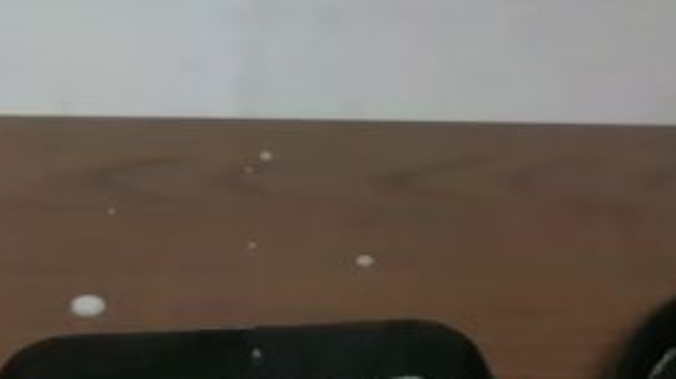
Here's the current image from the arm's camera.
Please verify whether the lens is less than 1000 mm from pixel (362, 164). yes
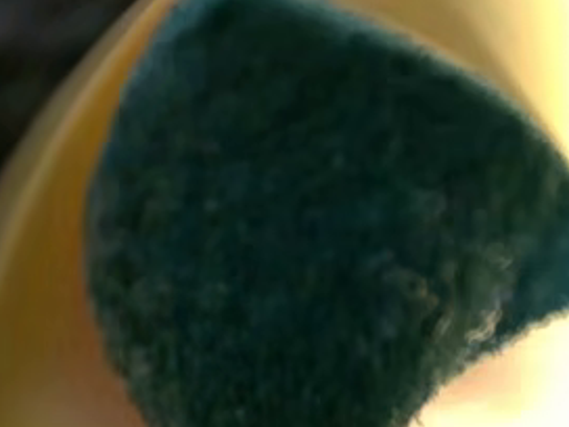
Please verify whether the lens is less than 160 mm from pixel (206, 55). yes
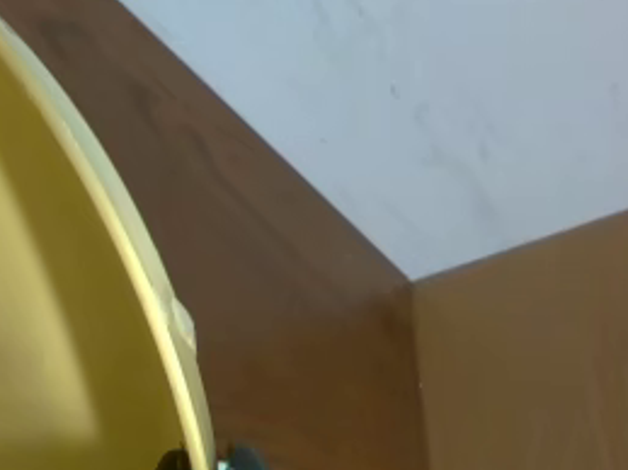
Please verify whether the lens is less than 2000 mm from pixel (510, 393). yes
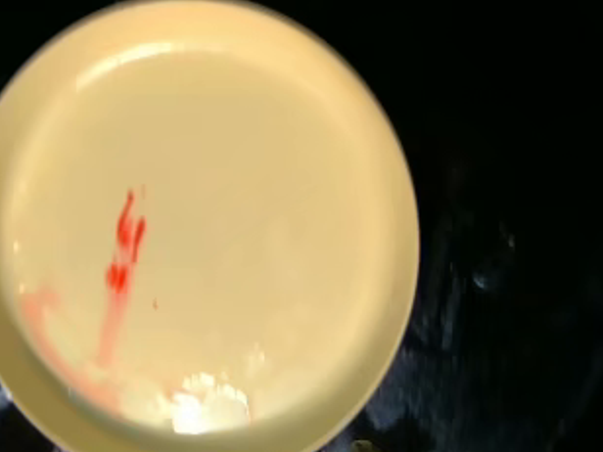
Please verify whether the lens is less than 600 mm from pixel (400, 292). yes
